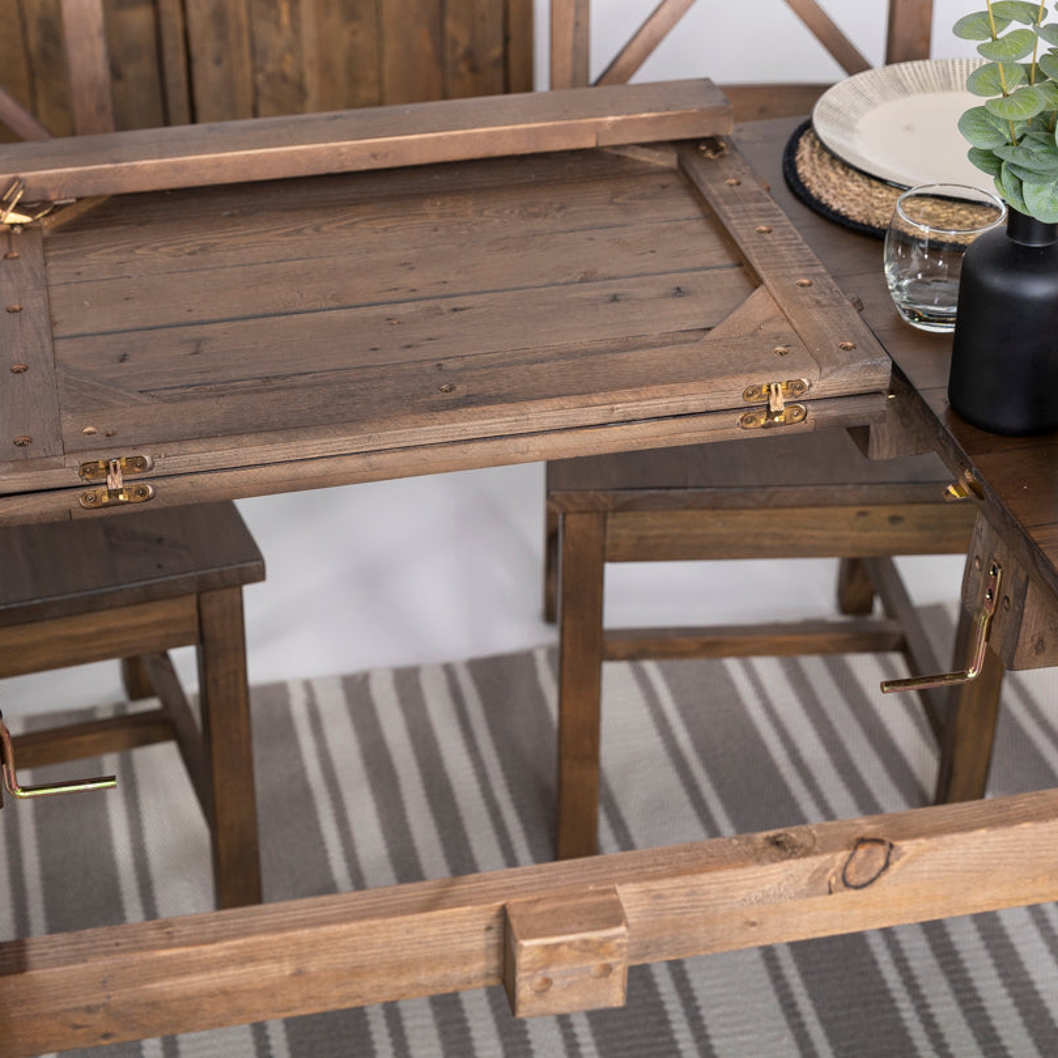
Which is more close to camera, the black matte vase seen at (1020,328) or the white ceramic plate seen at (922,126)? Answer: black matte vase
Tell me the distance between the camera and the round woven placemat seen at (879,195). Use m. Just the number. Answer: 2.22
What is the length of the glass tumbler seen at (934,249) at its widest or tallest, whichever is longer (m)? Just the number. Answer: 0.11
